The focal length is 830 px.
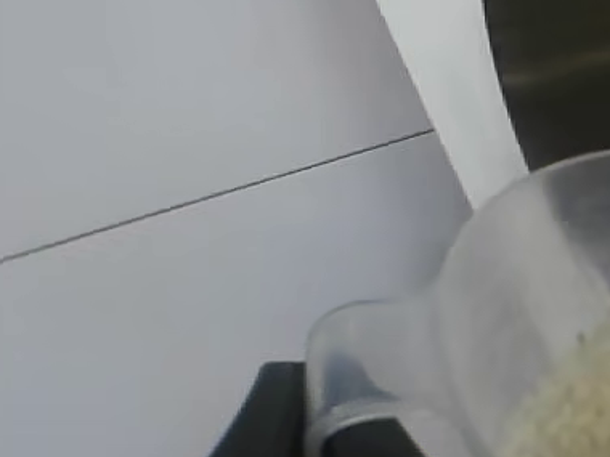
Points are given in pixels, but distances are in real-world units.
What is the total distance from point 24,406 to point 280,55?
10.53 inches

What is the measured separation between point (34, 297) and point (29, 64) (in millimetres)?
150

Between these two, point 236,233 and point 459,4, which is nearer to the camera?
point 459,4

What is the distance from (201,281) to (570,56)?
30.1 centimetres

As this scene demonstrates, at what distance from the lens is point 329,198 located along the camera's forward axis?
20.02 inches

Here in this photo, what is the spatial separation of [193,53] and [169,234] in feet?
0.421

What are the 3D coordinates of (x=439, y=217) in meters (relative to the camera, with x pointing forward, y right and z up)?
(0.517, 0.084, 0.007)

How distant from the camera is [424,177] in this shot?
1.728ft

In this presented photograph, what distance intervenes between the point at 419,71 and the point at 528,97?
25.1cm

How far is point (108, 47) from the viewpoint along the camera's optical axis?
0.526 m

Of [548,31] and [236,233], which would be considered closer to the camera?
[548,31]

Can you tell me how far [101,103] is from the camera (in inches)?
20.03

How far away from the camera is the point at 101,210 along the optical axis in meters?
0.480

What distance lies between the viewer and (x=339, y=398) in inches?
4.14

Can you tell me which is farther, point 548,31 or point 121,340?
point 121,340

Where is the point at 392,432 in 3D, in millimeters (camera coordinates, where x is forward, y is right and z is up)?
(96, 10, -24)

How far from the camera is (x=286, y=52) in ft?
1.798

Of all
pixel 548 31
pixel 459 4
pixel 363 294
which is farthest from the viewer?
pixel 363 294

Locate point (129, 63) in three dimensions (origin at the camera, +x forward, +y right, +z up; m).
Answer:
(0.524, -0.110, 0.104)

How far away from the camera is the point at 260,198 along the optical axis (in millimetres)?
500

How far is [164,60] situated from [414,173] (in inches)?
6.88

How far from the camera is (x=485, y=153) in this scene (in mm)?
415

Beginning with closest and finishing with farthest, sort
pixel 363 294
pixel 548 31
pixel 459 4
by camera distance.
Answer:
pixel 548 31 < pixel 459 4 < pixel 363 294
